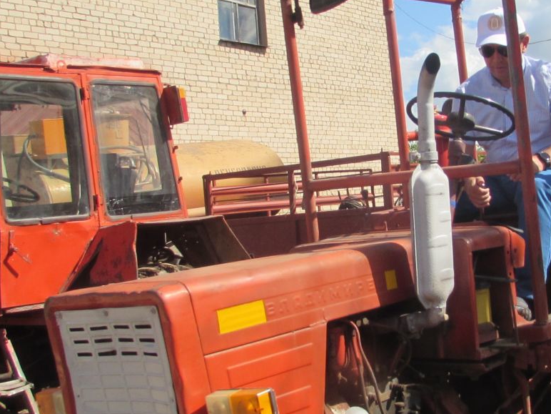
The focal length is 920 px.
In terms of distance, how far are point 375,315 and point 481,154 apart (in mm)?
1303

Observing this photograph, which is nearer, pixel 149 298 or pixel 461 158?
pixel 149 298

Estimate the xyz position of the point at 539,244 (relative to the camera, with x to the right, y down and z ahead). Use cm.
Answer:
(87, 12, 296)

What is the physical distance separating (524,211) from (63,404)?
161 cm

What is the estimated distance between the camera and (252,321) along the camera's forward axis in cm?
241

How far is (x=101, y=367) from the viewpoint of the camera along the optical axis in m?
2.44

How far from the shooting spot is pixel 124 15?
11512 millimetres

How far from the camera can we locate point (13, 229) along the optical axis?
5.46 m

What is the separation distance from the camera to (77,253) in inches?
223

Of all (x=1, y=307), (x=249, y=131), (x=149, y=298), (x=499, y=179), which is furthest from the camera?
(x=249, y=131)

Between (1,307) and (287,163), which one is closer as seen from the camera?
(1,307)

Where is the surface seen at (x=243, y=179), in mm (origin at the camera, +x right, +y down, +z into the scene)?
(-323, -287, 9463)

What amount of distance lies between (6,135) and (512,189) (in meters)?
3.18

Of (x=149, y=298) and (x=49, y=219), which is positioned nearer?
(x=149, y=298)

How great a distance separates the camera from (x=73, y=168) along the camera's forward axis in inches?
226

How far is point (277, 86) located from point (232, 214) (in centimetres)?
641

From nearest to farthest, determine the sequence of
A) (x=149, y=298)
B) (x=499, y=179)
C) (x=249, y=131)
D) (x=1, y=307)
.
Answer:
1. (x=149, y=298)
2. (x=499, y=179)
3. (x=1, y=307)
4. (x=249, y=131)

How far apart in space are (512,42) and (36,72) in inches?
138

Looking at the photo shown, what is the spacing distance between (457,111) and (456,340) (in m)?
0.85

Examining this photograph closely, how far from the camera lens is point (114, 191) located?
5.91 m

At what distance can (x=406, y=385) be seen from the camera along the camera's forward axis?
2.91 meters

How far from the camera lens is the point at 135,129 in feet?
20.0

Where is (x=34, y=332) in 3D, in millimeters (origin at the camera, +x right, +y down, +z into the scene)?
(-1510, 787, 5984)
